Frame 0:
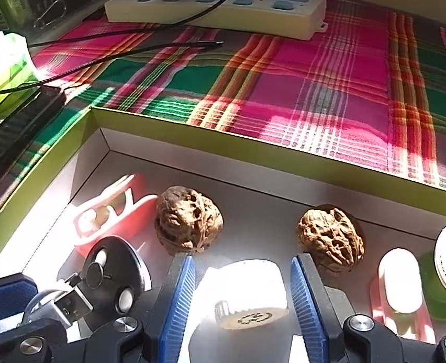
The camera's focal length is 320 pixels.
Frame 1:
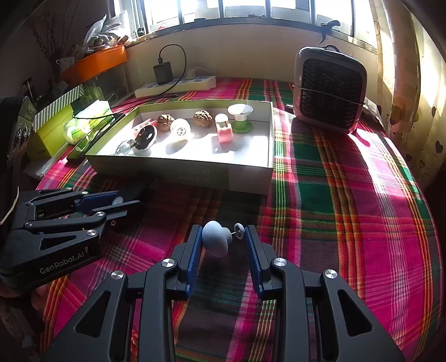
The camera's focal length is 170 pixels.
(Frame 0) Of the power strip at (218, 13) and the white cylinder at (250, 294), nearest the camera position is the white cylinder.
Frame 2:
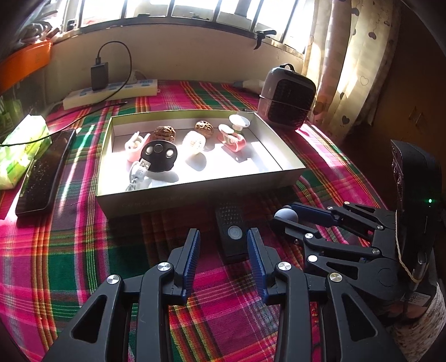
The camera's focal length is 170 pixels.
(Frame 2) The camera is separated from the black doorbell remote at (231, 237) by 0.14 metres.
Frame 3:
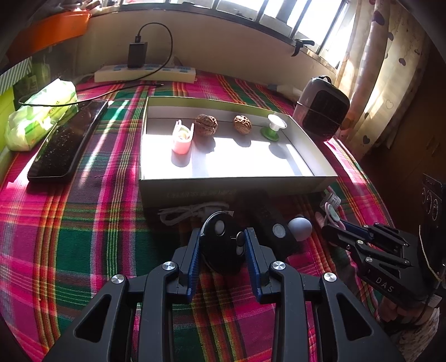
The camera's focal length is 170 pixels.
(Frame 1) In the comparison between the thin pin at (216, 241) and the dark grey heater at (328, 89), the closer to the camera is the thin pin.
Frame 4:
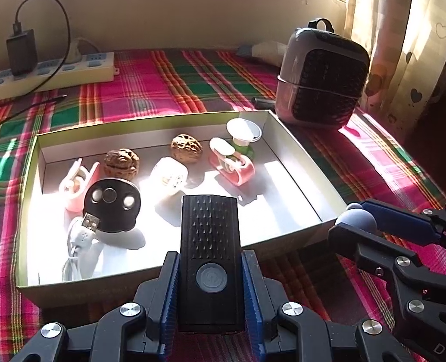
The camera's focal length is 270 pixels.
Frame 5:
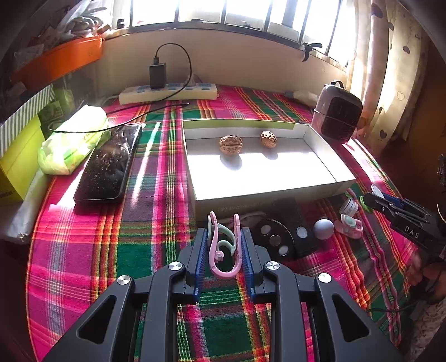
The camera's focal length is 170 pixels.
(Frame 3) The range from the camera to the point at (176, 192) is 0.13 metres.
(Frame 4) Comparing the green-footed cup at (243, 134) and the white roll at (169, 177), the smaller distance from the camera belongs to the white roll.
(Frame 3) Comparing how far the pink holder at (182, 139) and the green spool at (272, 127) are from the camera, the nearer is the pink holder.
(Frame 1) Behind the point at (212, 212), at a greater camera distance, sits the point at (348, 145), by 0.06 metres.
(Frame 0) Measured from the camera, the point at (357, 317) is 0.08 metres away.
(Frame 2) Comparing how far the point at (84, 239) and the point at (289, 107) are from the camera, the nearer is the point at (84, 239).
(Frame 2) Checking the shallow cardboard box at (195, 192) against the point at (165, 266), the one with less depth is the point at (165, 266).
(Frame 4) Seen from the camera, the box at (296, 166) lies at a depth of 0.26 metres.
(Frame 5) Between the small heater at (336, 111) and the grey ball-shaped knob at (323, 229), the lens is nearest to the grey ball-shaped knob.
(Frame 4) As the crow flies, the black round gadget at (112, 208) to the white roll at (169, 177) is 0.05 metres.
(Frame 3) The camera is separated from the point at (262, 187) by 0.16 metres.
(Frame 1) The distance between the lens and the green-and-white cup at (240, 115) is 0.21 metres.
